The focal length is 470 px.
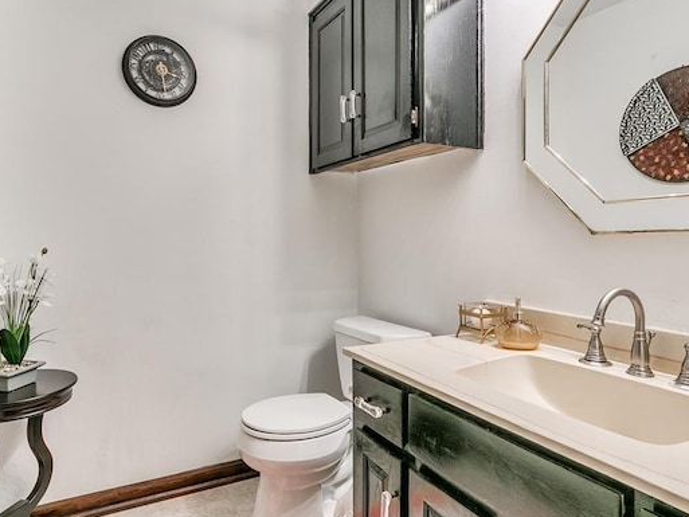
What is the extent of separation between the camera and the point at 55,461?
1.99 m

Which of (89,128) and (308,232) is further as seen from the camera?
(308,232)

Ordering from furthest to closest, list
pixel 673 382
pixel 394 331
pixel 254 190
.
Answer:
1. pixel 254 190
2. pixel 394 331
3. pixel 673 382

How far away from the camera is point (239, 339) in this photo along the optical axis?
230 centimetres

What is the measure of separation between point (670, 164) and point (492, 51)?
0.71 m

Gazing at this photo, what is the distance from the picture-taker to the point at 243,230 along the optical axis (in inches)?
89.7

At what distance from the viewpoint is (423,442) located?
1.06 m

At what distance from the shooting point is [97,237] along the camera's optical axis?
2.01 m

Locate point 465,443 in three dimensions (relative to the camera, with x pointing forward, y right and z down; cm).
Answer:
(94, 24, 37)

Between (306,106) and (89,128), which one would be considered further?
(306,106)

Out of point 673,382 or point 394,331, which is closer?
point 673,382

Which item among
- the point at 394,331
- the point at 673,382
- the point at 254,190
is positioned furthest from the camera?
the point at 254,190

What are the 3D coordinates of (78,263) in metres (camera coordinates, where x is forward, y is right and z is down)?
(1.99, -1.09, 0.02)

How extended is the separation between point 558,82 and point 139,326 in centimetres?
189

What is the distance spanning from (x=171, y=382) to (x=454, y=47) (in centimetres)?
182

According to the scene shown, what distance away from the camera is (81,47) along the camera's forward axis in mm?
1957

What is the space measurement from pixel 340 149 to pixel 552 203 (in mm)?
981

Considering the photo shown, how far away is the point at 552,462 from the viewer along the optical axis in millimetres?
748

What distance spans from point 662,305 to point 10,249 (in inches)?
86.6

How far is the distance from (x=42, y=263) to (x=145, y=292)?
0.39 meters

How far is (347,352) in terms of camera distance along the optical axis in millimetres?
1344

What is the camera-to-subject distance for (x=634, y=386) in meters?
1.01

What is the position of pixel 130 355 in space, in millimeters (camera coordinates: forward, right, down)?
(2099, -920, 417)
